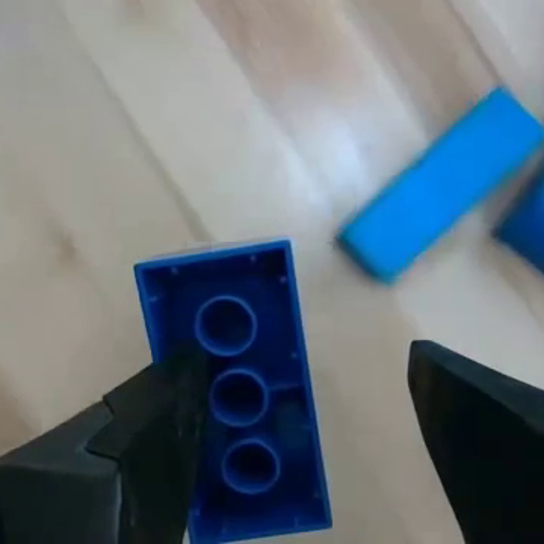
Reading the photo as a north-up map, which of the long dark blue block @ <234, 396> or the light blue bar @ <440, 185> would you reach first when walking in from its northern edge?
The light blue bar

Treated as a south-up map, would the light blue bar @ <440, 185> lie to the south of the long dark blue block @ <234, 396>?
Yes

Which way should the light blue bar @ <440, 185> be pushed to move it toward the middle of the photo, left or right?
Left

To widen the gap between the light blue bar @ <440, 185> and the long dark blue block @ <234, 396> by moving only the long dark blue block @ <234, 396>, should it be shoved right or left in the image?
Left

